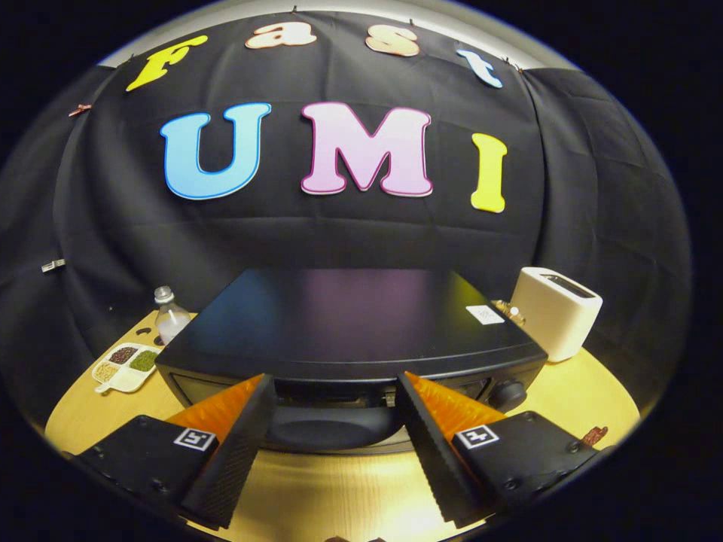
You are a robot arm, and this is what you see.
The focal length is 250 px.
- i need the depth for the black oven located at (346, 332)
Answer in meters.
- 0.193m
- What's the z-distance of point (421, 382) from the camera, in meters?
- 0.127m
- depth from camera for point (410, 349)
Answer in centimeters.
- 17.3cm
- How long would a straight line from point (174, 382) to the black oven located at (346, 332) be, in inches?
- 6.0in
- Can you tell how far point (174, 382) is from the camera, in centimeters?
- 13.2cm
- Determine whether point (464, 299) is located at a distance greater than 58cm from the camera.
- no
